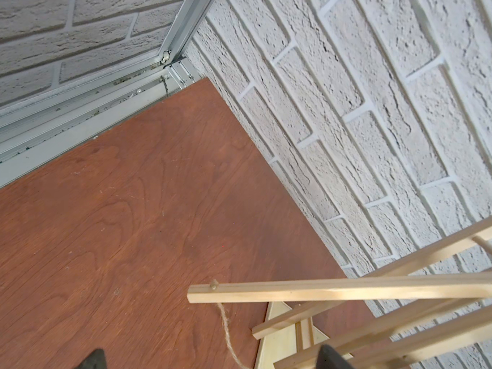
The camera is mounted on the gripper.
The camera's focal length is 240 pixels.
**Question:** What's the left-right separation from the fingertips to the easel at (459, 291)?
**Answer:** right by 0.168 m

**Question:** Question for the scene: gripper goes 0.08 m ahead in its facing direction — is the easel at (459, 291) still beyond it?
**Answer:** no

